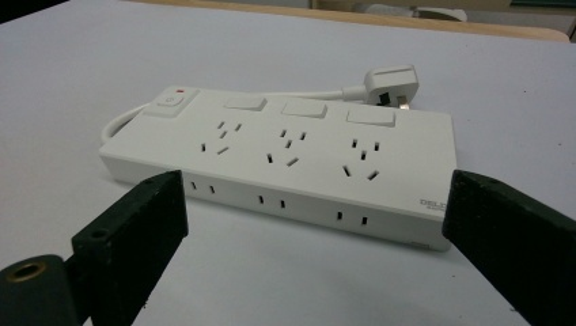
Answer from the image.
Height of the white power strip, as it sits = 2.7 centimeters
